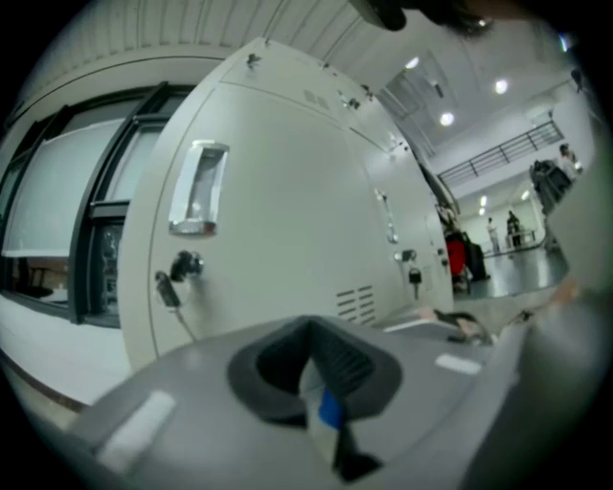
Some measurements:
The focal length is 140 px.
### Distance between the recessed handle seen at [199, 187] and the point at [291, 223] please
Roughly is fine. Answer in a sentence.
It's about 0.10 m.

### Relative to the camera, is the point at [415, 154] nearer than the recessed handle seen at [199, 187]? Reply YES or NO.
NO

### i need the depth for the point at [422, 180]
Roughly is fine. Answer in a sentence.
I'd estimate 0.55 m.

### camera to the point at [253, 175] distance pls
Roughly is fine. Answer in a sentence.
The point at [253, 175] sits about 0.14 m away.

